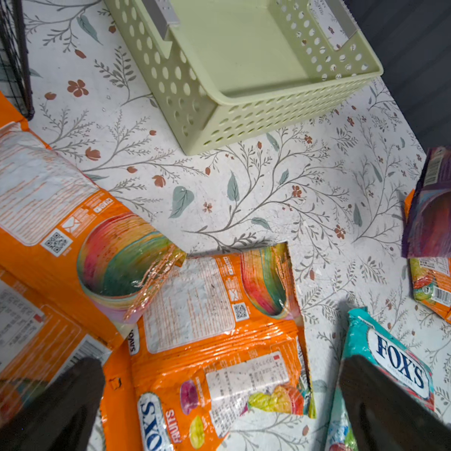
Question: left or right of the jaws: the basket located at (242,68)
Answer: right

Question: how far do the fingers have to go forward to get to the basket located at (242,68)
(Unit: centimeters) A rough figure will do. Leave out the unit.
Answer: 31

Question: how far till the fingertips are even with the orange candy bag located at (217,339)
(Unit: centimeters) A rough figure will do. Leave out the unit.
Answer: 6

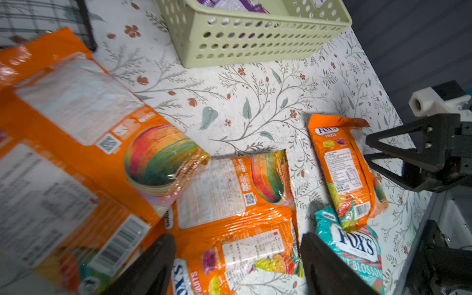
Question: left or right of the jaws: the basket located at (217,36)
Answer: left

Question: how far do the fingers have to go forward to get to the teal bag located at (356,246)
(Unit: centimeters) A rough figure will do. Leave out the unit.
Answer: 7

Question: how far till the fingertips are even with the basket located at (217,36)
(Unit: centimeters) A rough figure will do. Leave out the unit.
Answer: 15

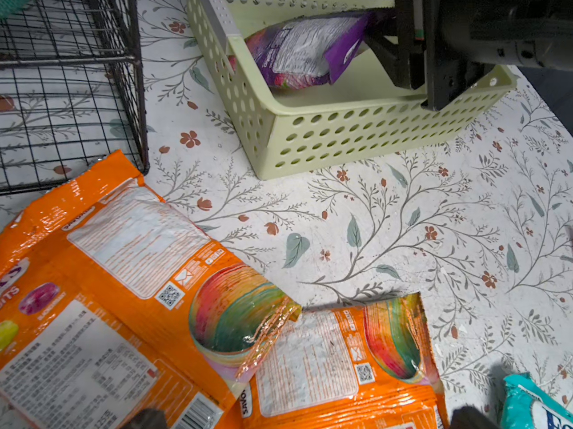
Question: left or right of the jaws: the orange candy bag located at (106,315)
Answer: left

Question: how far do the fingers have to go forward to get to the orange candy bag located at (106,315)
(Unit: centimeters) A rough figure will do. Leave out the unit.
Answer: 7

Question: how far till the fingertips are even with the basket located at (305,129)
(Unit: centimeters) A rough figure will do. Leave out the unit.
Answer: 17

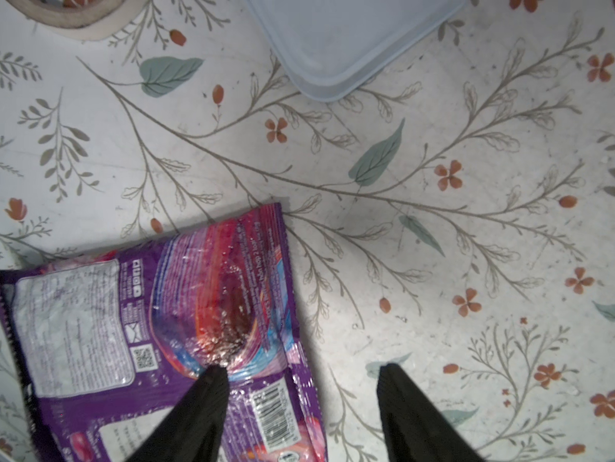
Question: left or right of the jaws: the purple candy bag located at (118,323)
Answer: left

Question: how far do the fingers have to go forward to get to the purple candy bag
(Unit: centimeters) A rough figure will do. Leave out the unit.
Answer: 3

